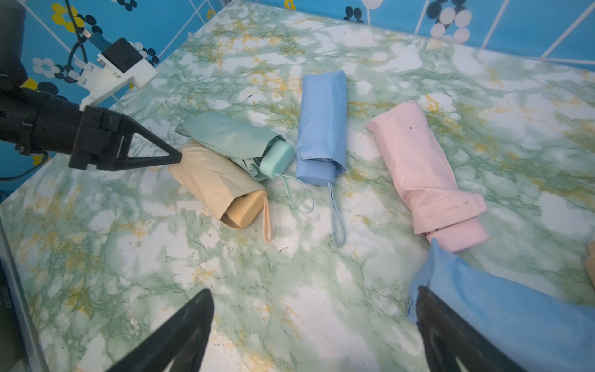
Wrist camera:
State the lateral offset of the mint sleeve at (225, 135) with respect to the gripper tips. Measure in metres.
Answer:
left: 0.121 m
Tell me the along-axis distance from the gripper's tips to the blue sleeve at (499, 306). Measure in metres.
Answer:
0.045 m
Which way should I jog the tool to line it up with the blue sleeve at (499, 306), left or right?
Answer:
right
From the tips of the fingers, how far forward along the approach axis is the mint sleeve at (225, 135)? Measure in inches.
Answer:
9.0 in
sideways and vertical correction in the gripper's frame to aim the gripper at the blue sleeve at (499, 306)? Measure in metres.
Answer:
right: 0.150 m, then down: 0.069 m
